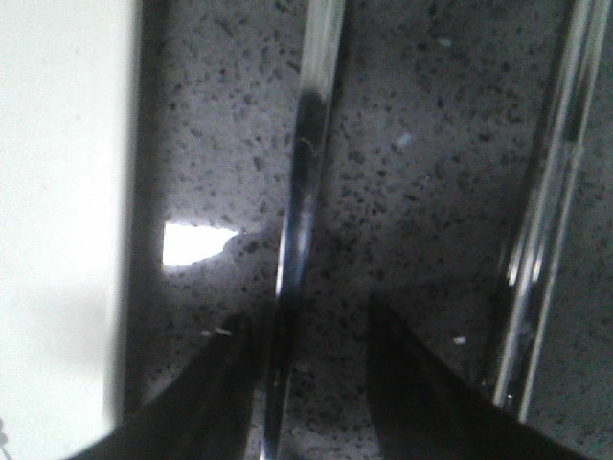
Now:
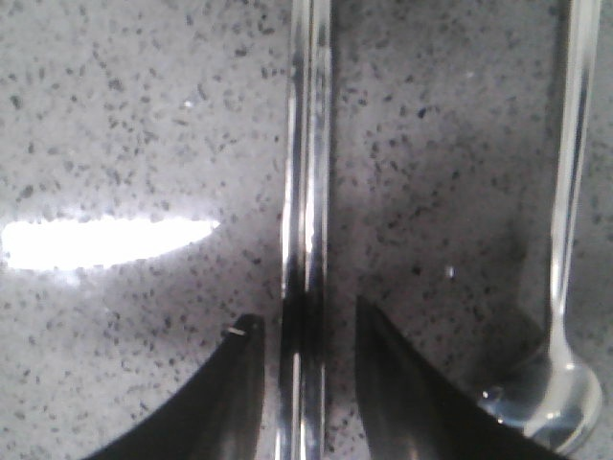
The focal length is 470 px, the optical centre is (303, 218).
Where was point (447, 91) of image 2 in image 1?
out of view
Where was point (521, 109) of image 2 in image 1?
out of view
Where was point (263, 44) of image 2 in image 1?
[511, 131]
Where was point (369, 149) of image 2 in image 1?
[600, 243]
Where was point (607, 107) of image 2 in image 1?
out of view
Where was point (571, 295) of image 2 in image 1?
out of view
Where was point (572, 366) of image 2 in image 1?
out of view
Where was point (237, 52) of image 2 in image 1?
[483, 136]
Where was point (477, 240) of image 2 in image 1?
out of view
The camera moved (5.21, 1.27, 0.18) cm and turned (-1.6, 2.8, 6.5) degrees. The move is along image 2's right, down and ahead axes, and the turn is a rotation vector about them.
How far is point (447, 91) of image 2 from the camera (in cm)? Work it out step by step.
In image 1: out of view, so can't triangulate
Estimated depth: about 12.0 cm
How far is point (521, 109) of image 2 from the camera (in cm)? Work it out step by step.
In image 1: out of view, so can't triangulate
Estimated depth: about 12.2 cm
